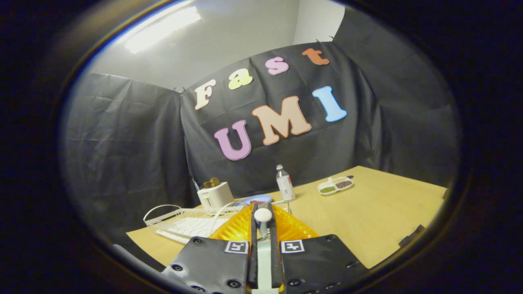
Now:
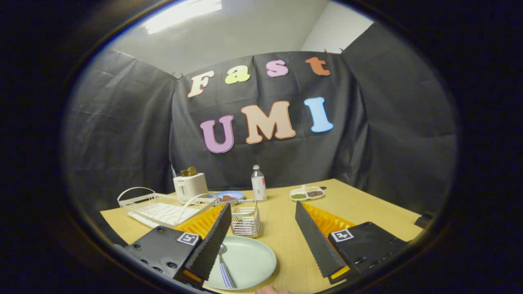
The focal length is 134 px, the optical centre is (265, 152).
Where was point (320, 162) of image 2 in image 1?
[341, 151]
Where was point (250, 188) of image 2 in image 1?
[276, 189]
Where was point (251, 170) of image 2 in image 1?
[275, 170]
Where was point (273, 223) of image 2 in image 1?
[308, 222]
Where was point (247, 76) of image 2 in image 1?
[250, 78]
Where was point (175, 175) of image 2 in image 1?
[198, 188]
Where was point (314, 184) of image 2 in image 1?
[340, 174]
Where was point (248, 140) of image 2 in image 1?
[265, 142]
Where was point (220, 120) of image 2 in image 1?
[233, 126]
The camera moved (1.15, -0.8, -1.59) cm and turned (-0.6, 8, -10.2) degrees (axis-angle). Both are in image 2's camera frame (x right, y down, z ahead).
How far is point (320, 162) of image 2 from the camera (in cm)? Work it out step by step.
In image 1: (341, 151)
Lens distortion: too large to triangulate
Estimated depth ≈ 85.5 cm
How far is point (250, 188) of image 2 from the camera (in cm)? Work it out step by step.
In image 1: (276, 189)
Lens distortion: too large to triangulate
Estimated depth ≈ 97.6 cm
